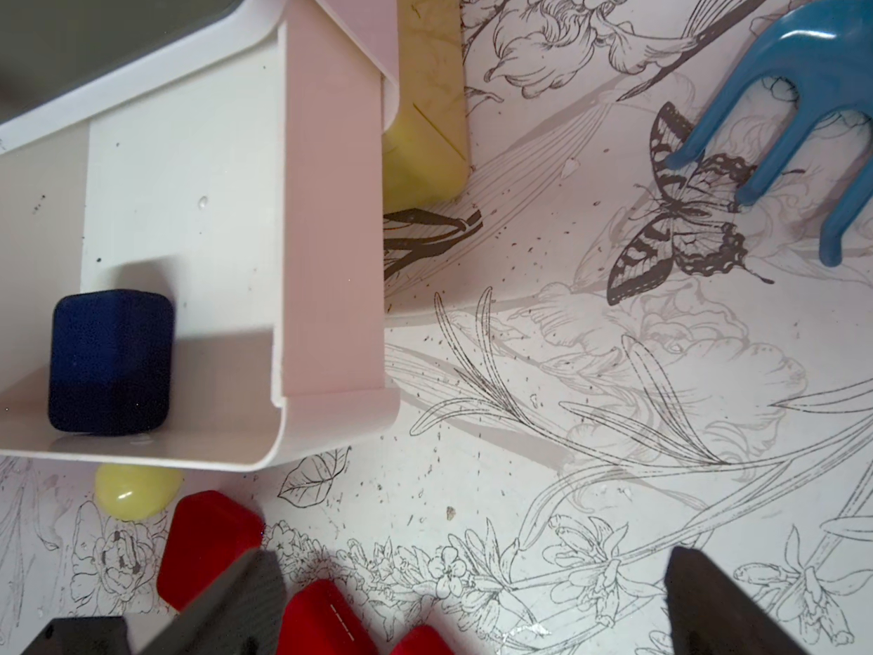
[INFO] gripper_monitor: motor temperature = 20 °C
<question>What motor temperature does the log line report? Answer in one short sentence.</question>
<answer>The log reports a motor temperature of 20 °C.</answer>
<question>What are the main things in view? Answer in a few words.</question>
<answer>White drawer, colored blocks, blue pronged object, floral surface</answer>
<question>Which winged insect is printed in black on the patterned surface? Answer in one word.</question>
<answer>Butterfly</answer>
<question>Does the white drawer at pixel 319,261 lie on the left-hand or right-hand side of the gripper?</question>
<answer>Left.</answer>
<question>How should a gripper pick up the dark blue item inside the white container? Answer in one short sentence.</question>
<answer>Reach in from the open top and grip it by opposite sides without hitting the container walls.</answer>
